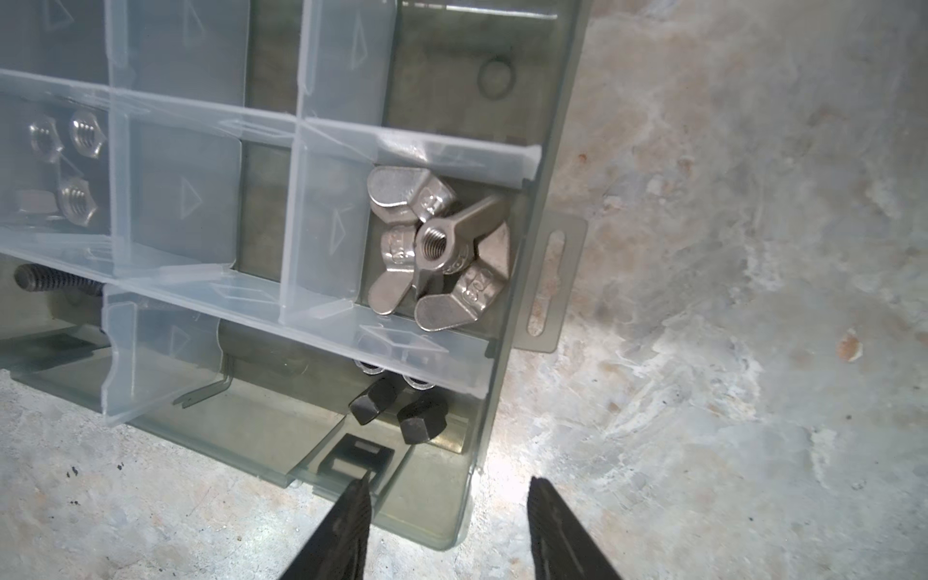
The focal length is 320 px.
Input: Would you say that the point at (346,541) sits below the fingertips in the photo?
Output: yes
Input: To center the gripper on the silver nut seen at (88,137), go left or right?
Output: left
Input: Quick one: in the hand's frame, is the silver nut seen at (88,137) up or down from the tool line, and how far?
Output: up: 8.8 cm
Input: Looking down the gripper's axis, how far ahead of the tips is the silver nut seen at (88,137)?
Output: ~13.2 cm
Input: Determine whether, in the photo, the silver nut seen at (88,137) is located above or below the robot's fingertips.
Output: above
